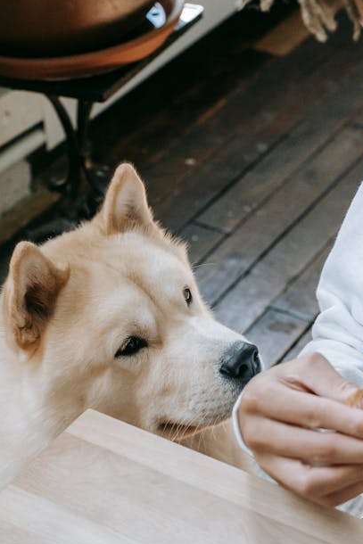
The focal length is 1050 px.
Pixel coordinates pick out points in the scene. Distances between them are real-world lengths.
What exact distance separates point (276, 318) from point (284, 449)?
1477 mm

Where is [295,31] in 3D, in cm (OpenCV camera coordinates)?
(39, -82, 362)

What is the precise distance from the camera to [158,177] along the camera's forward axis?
9.55 ft

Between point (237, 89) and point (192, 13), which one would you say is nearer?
point (192, 13)

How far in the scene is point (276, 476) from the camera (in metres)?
0.95

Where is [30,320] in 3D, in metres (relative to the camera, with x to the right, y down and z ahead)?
(-0.20, 0.07, 1.42)

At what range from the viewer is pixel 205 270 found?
257 centimetres

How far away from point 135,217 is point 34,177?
4.50 feet

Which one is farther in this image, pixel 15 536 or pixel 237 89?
pixel 237 89

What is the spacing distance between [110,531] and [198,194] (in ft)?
6.50

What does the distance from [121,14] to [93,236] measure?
726 millimetres

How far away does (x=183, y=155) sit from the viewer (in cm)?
300

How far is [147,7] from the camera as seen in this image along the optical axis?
2.20 metres

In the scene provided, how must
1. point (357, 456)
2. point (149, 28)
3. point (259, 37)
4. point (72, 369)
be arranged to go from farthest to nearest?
point (259, 37) → point (149, 28) → point (72, 369) → point (357, 456)

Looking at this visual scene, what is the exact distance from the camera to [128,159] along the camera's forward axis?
2.98 metres

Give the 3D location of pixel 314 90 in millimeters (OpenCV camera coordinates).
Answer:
(411, -559, 3273)

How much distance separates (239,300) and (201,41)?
1.31 meters

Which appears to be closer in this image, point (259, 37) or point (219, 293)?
point (219, 293)

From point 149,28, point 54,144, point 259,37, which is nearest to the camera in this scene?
point 149,28

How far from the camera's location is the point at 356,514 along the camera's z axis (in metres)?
1.56

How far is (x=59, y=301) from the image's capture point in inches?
57.0

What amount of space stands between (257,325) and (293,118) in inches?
37.7

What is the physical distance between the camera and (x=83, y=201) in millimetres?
2643
